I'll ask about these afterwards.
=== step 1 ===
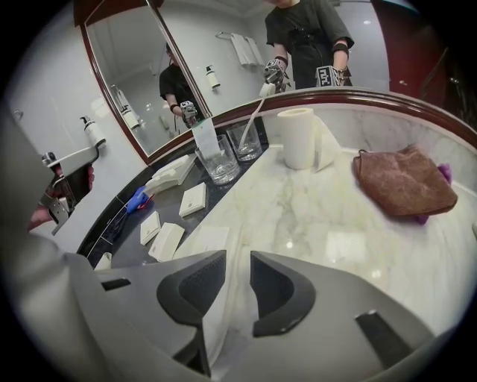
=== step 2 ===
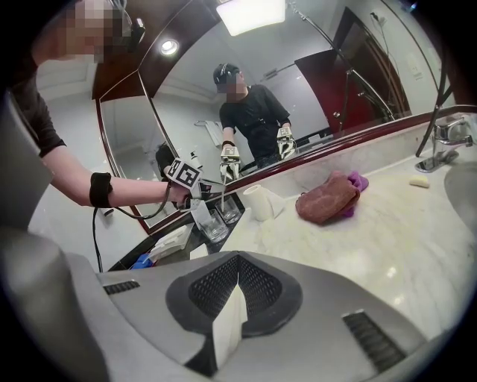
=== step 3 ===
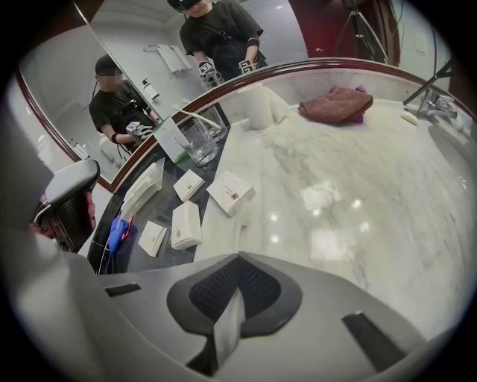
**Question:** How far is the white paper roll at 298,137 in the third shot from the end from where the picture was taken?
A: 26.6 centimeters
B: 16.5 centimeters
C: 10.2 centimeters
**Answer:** B

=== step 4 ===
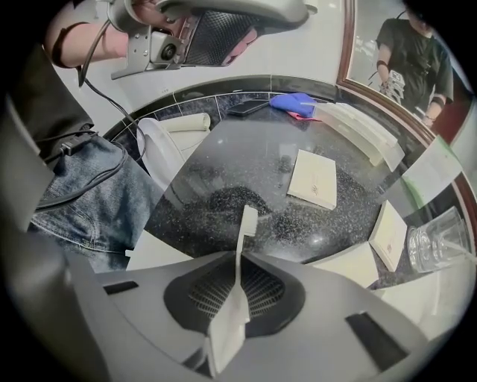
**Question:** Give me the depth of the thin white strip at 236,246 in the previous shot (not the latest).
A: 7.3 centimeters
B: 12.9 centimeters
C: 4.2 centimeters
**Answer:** B

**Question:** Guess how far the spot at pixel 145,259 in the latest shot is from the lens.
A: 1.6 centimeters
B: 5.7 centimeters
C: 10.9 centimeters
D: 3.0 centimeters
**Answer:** C

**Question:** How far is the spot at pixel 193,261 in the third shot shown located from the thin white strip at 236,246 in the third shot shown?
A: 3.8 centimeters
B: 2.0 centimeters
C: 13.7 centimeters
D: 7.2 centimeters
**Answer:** D

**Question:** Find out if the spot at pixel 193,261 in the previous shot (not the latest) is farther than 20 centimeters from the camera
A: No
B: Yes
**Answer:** A

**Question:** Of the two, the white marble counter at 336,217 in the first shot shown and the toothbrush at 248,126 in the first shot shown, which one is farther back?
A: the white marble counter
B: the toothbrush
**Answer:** B

